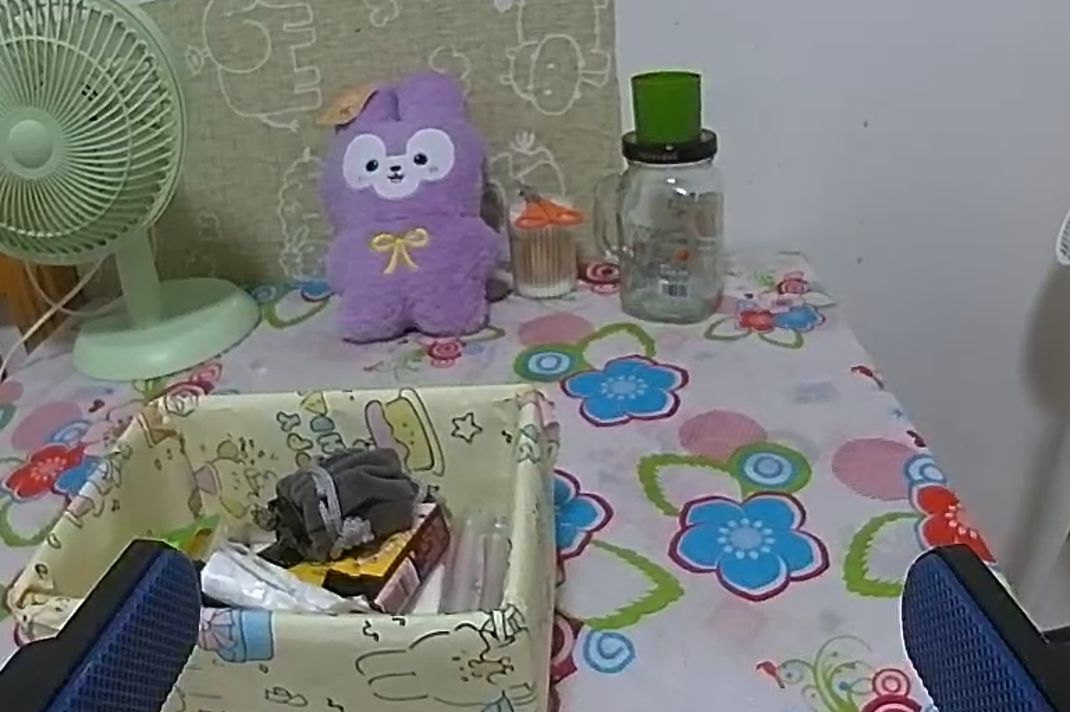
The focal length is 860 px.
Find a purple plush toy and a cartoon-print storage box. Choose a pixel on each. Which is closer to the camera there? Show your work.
Purple plush toy: at (404, 173), depth ≈ 66.5 cm
Cartoon-print storage box: at (404, 700), depth ≈ 26.8 cm
Depths: 26.8 < 66.5
Closer: cartoon-print storage box
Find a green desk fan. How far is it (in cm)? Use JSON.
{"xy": [49, 91], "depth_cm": 50.3}
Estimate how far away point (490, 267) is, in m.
0.685
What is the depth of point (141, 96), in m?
0.533
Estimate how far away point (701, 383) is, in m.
0.573
